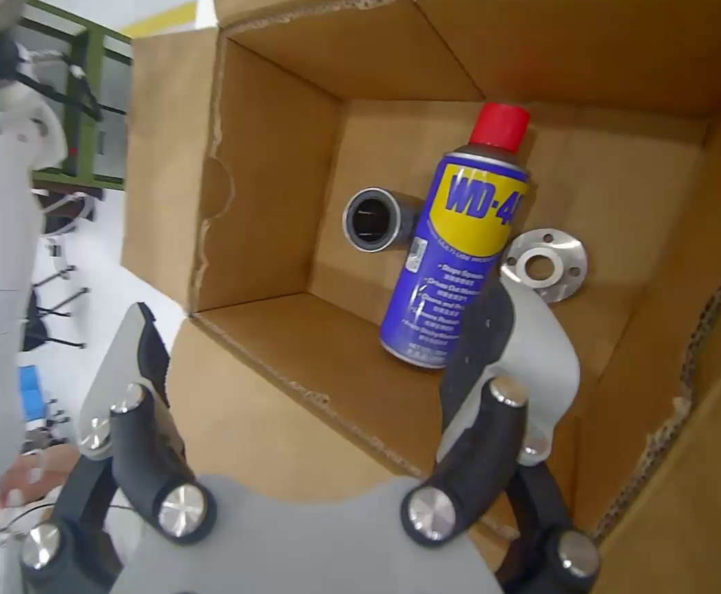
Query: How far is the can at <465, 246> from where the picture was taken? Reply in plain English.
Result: Depth: 23.8 cm.
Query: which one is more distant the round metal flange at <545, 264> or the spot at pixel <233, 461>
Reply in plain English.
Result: The round metal flange at <545, 264>, by depth.
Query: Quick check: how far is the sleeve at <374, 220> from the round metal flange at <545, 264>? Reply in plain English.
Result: My estimate is 13.7 cm.
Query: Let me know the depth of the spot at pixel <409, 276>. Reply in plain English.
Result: 26.2 cm.
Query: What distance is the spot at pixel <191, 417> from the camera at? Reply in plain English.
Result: It's roughly 25.1 cm from the lens.
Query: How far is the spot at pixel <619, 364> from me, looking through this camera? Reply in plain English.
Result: The camera is 22.2 cm from the spot at pixel <619, 364>.
